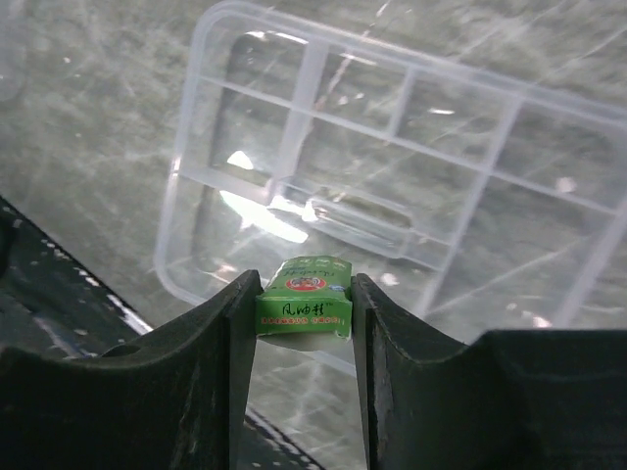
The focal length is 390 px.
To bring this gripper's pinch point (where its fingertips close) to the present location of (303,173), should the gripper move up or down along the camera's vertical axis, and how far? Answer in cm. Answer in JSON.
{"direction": "up", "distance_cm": 4.8}

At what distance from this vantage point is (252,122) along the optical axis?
21.0 cm

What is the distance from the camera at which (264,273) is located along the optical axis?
0.230 metres

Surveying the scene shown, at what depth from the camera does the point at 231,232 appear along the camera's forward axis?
0.753ft

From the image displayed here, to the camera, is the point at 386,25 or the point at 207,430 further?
the point at 386,25

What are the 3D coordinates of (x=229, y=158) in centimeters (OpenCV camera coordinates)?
(-5.2, -4.2, 21.8)

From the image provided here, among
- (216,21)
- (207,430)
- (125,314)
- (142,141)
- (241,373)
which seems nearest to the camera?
(207,430)

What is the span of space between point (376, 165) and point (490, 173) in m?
0.054

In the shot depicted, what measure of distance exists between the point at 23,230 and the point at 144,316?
112mm

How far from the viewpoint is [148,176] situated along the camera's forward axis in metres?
0.237

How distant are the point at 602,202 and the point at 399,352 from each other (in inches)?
6.18

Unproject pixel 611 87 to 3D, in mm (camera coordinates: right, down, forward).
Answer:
(123, -61, 161)

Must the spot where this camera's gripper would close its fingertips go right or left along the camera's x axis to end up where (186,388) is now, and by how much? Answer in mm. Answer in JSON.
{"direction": "left", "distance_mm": 20}

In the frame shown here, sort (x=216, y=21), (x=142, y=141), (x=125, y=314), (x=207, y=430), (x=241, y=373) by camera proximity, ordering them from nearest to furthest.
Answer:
(x=207, y=430)
(x=241, y=373)
(x=216, y=21)
(x=142, y=141)
(x=125, y=314)

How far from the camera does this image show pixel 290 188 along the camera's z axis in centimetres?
21.3

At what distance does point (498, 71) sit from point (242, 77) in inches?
4.98

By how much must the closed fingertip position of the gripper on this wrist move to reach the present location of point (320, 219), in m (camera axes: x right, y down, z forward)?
(0.003, -0.024, 0.063)

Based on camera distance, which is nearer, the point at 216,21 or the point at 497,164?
the point at 497,164

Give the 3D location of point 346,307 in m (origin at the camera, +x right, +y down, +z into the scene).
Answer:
(0.008, 0.024, 0.122)

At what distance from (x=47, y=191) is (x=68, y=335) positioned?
0.109m

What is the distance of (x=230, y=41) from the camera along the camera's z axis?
20.2 centimetres

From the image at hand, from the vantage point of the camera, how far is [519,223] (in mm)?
184

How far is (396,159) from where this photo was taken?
0.633ft

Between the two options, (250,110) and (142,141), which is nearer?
(250,110)

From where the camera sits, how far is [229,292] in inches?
4.64

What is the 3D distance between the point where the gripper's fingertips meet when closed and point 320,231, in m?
0.067
